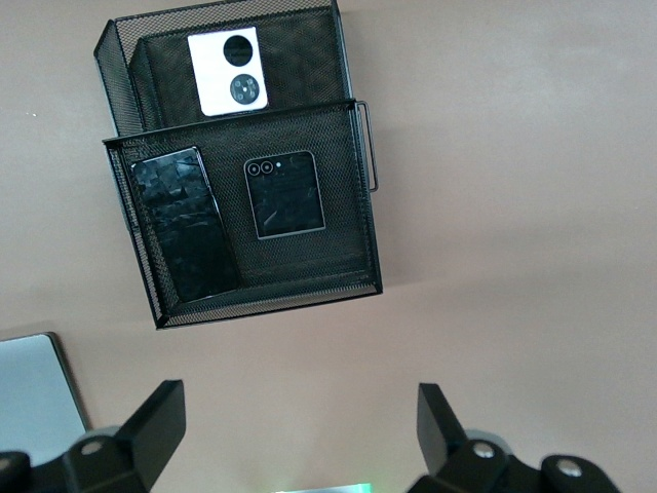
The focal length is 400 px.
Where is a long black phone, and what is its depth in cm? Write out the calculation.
Location: (177, 195)
Endpoints: (163, 156), (211, 295)
Size in pixels = √((211 - 163)² + (295 - 156)²) = 147 px
Real size ≈ 15.3 cm
Distance = focal length · real size / size in pixels = 400 · 15.3 / 147 = 41.6 cm
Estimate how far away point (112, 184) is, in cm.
53.8
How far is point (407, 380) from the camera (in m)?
0.61
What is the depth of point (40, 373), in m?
0.58
